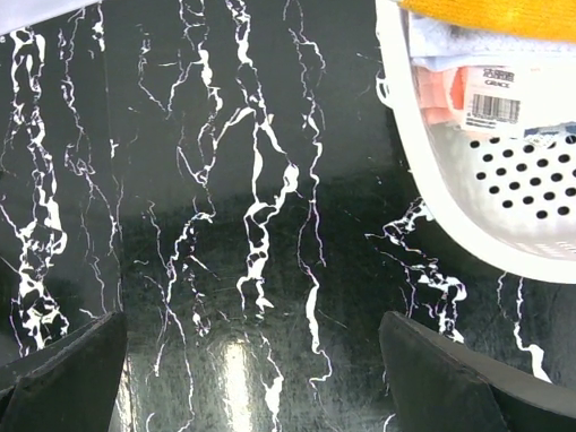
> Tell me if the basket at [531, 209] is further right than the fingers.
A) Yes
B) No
A
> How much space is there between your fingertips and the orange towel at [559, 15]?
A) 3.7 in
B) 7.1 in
B
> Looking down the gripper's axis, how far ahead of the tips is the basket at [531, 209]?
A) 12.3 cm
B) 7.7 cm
A
